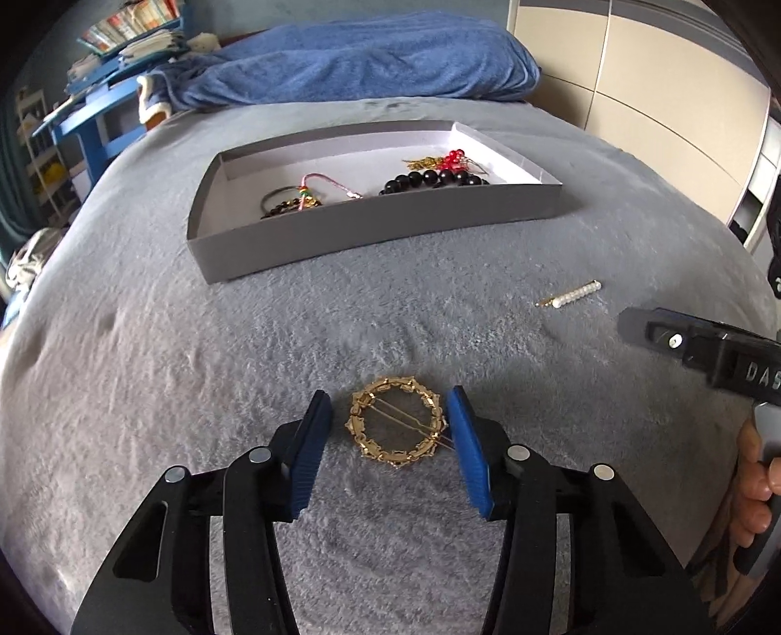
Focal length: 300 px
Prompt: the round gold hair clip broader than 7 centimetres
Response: No

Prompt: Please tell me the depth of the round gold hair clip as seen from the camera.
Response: From the viewpoint of this photo, the round gold hair clip is 12.0 centimetres away.

